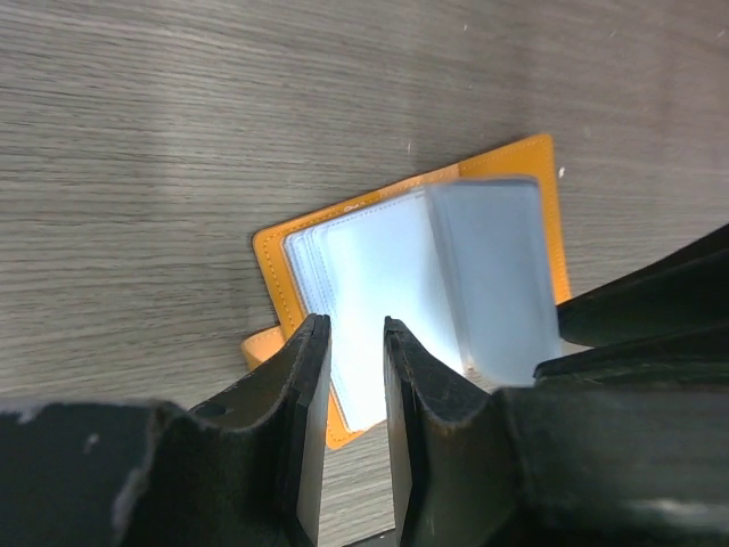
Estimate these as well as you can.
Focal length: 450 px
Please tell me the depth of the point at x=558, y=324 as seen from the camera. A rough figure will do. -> 17cm or so.
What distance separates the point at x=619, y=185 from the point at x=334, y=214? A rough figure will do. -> My estimate is 19cm.
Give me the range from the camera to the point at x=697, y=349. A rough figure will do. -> 11cm or so.
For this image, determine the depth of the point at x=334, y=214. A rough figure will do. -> About 18cm from the camera.
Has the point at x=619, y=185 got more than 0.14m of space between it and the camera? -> yes
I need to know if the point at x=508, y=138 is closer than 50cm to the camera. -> yes
